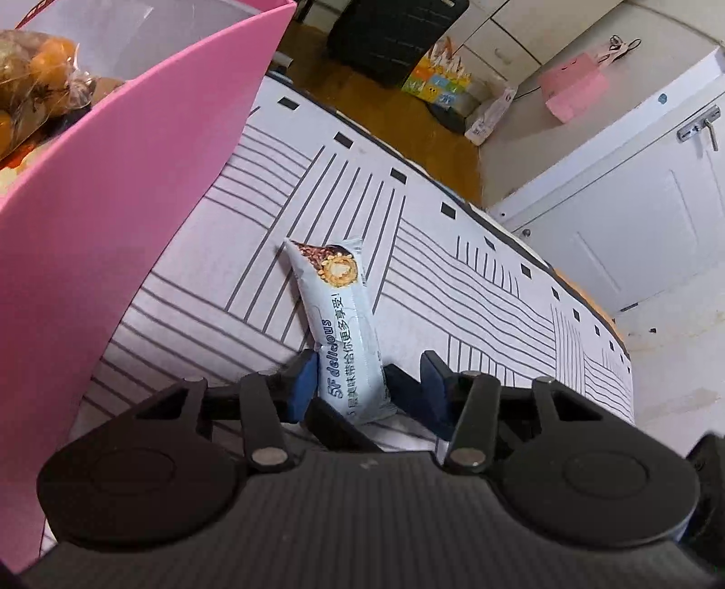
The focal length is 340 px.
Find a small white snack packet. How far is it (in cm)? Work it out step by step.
Pixel: (328, 272)
Opposite edges: (324, 246), (359, 423)
Size in pixels = sqrt((359 - 324)**2 + (423 - 246)**2) = 180 px
True size ~ 8.7 cm
Depth = focal length * true size / size in pixels = 340 * 8.7 / 180 = 16.4 cm
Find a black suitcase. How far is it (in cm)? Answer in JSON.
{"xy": [381, 37], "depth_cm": 103.3}
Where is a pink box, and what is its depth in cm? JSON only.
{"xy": [572, 86], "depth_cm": 86.2}
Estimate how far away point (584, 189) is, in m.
0.979
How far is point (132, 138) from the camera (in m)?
0.061
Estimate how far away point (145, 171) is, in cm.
7.9
